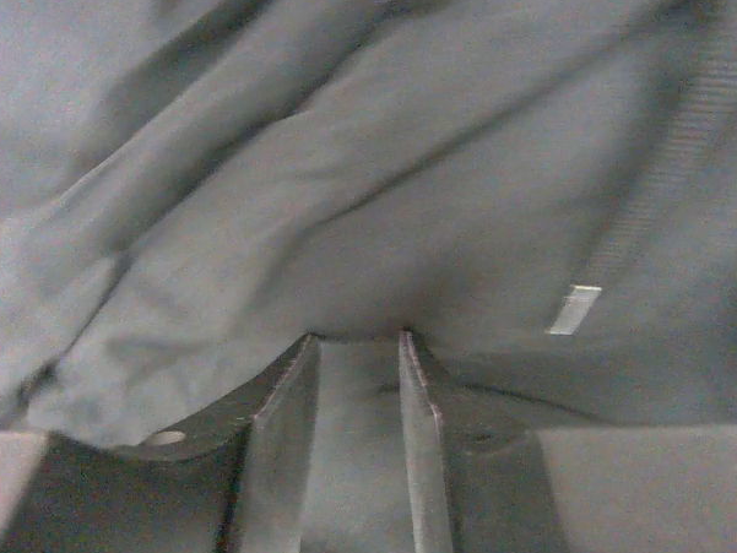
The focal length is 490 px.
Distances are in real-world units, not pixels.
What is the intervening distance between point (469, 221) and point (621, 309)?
5.1cm

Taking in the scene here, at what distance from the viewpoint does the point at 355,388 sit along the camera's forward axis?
0.522 ft

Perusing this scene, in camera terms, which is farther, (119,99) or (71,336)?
(71,336)

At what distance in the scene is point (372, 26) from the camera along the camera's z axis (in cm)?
13.1

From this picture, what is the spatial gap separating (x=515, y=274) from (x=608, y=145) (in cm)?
4.2

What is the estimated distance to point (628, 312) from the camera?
0.451 feet

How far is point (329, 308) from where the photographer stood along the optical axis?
15.8cm

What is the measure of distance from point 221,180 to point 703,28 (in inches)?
5.36

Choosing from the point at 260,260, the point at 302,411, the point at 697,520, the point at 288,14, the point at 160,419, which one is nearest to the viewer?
the point at 697,520

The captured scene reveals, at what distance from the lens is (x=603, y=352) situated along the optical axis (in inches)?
5.57

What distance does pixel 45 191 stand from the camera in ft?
0.589

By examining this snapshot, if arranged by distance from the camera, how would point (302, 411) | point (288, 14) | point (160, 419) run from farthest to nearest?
1. point (160, 419)
2. point (288, 14)
3. point (302, 411)

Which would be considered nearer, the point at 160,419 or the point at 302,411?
the point at 302,411

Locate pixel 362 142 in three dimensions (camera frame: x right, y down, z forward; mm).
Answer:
(-2, -38, 137)

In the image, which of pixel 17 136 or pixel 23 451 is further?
pixel 17 136

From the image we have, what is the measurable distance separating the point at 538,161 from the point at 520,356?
0.058 m

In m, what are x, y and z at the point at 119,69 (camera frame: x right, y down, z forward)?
(-0.080, -0.067, 0.156)

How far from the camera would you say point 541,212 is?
0.135 meters

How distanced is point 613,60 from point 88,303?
193 mm

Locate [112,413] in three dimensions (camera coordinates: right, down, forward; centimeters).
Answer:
(-10.2, 5.5, 19.3)

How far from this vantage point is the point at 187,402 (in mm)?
179

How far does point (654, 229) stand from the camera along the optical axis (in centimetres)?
12.9

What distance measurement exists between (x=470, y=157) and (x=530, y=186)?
0.018 metres
